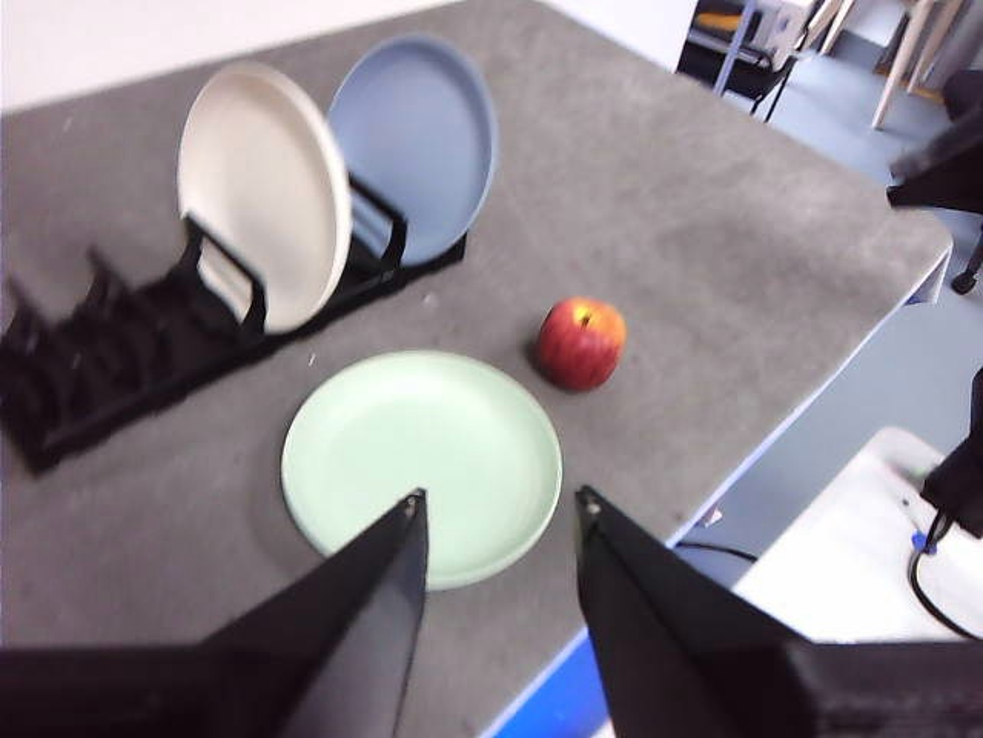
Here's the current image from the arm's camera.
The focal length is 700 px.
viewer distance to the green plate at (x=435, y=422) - 21.5 inches
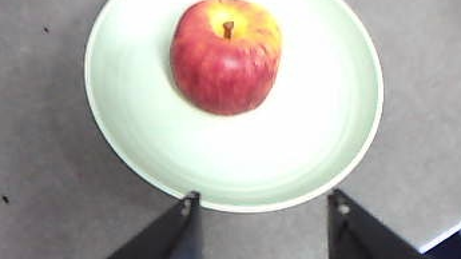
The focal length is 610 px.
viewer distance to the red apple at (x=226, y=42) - 14.1 inches
